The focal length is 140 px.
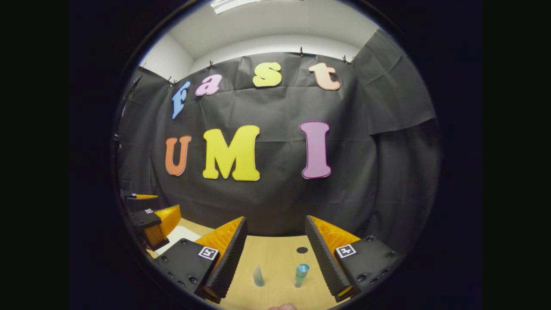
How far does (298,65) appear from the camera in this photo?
684 millimetres

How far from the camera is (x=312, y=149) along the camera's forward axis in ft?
2.230

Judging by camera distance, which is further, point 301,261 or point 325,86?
point 325,86

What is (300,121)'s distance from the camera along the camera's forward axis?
0.686 meters

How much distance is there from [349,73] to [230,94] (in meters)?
0.808

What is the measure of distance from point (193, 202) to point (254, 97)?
83.2cm

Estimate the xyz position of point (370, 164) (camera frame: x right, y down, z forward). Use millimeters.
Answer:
(552, -22, 671)

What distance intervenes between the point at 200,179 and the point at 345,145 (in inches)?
34.01

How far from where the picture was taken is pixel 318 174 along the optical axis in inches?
26.78

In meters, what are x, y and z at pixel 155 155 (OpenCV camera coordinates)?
(-0.970, -0.119, 0.854)

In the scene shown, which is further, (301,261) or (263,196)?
(263,196)

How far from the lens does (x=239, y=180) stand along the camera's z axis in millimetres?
732

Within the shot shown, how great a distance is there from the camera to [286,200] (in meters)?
0.708

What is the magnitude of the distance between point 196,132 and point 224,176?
0.389 metres

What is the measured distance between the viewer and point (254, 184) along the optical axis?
72.0 cm

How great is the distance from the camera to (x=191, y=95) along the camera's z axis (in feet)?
2.581

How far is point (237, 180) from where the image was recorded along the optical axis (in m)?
0.733

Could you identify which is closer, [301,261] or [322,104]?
[301,261]

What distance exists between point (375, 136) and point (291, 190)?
625 millimetres

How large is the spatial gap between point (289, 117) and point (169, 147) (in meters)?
0.861

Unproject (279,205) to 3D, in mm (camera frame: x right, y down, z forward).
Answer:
(30, 222, 714)
